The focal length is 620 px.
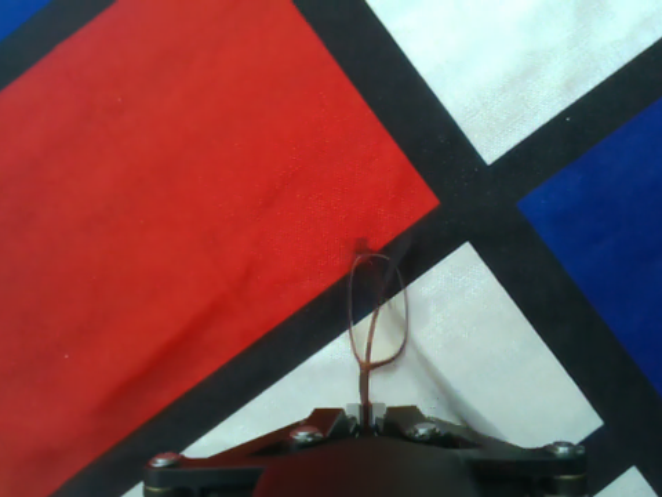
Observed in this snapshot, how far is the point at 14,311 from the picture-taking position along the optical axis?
30.3 cm

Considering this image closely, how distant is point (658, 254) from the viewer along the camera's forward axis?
261mm

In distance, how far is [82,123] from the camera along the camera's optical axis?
30.3 centimetres

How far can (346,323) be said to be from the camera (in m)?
0.28

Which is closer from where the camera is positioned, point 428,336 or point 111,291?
point 428,336

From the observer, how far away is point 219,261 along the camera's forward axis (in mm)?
290

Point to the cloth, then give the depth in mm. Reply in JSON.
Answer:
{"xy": [138, 249], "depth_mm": 296}

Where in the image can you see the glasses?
(378,316)

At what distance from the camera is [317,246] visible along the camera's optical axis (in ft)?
0.93

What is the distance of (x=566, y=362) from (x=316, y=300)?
0.11m

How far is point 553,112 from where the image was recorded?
27.0 centimetres

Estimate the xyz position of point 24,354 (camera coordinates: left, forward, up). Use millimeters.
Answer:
(142, 302, -49)

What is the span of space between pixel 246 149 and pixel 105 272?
0.284 feet

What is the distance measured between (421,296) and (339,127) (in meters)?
0.09

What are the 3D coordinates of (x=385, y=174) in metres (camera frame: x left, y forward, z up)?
(-0.025, 0.280, 0.033)

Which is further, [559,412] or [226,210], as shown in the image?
[226,210]

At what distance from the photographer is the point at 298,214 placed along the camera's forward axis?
0.936 feet

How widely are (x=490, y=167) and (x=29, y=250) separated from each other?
21.7cm
